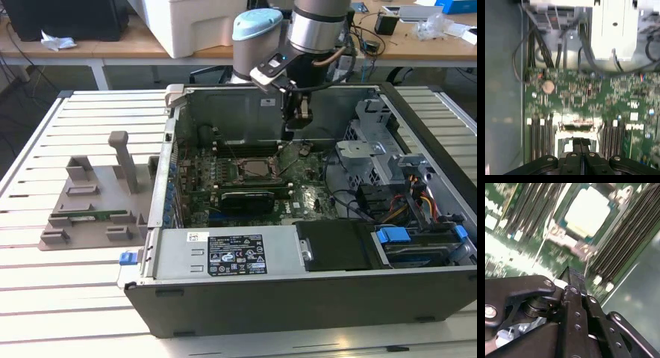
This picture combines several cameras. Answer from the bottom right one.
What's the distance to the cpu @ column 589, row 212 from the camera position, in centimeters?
Roughly 21 cm.
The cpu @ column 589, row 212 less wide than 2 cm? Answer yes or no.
No.
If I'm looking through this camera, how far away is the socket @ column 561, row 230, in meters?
Roughly 0.22 m.
